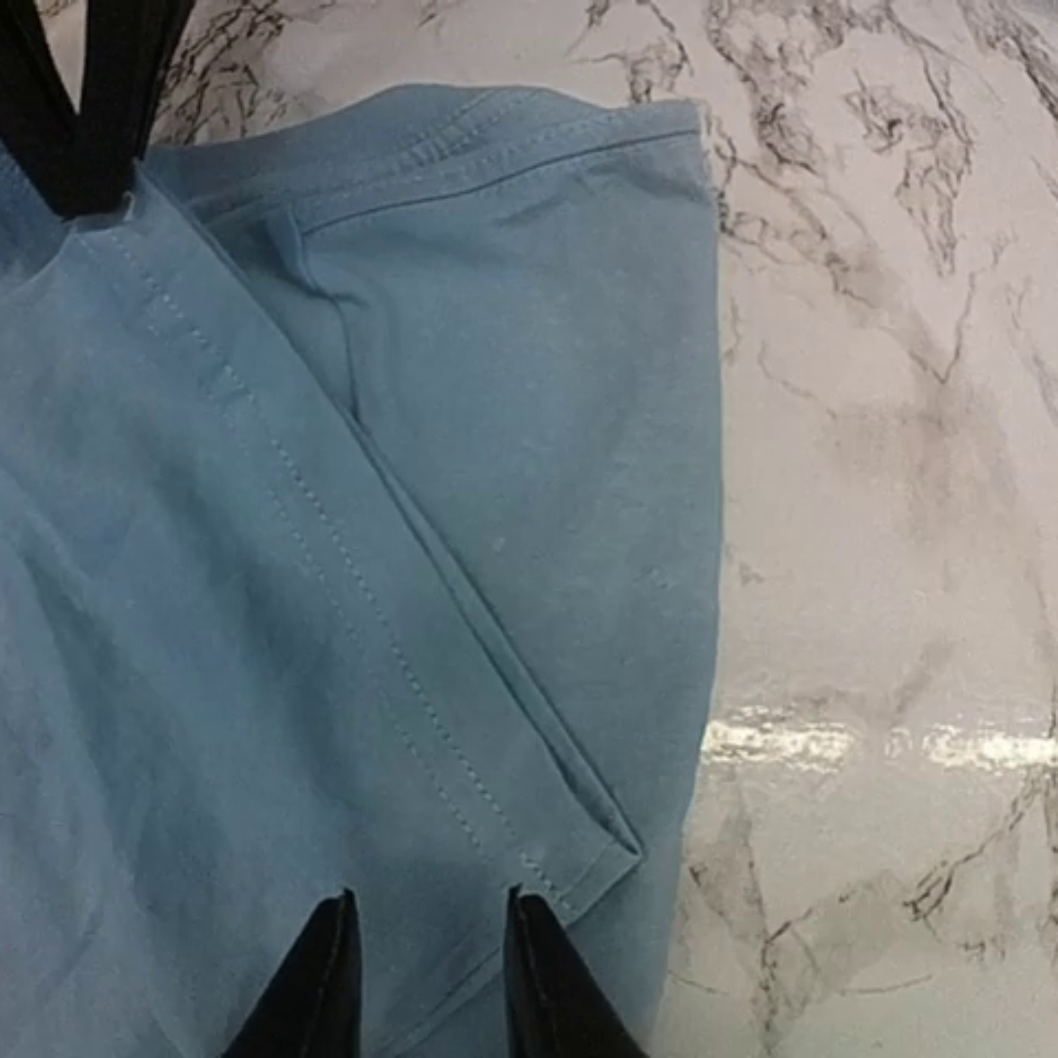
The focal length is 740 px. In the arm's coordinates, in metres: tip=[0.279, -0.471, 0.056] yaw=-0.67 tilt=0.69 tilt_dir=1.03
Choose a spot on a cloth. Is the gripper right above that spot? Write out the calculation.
Cloth: pixel (219, 556)
Spot straight below the gripper: (454, 883)
Error right in the image ≈ -0.045 m
Error up in the image ≈ 0.063 m
Image right, in the arm's axes = (cos(yaw), sin(yaw)) = (cos(-0.67), sin(-0.67)) = (0.784, -0.621)
Image up, in the arm's axes = (-sin(yaw), cos(yaw)) = (0.621, 0.784)
Move = error right × image right + error up × image up = -0.045 × (0.784, -0.621) + 0.063 × (0.621, 0.784) = (0.004, 0.077) m
Target = tip + move = (0.279, -0.471) + (0.004, 0.077) = (0.283, -0.394) m
Length of the move = √(0.004² + 0.077²) = 0.077 m
Lined up (within 0.02 m)? 0.077 ≥ 0.02, so no
